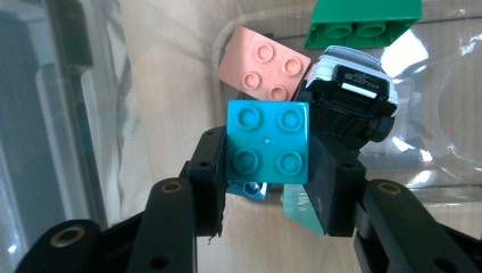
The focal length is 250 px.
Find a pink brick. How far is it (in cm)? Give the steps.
Position in the image: (262, 67)
Edge pixels: (249, 94), (274, 41)
Size in the image = sqrt((274 - 249)**2 + (94 - 41)**2) = 59 px
Actual size ~ 3.1 cm
Depth = focal length * actual size / size in the image = 250 * 3.1 / 59 = 13.1 cm
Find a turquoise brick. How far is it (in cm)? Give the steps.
Position in the image: (266, 152)
Edge pixels: (266, 183), (268, 102)
Size in the image = sqrt((268 - 266)**2 + (183 - 102)**2) = 81 px
Actual size ~ 3.1 cm
Depth = focal length * actual size / size in the image = 250 * 3.1 / 81 = 9.6 cm
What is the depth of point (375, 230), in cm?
6.2
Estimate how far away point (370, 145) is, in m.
0.155
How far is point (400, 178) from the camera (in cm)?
15.8
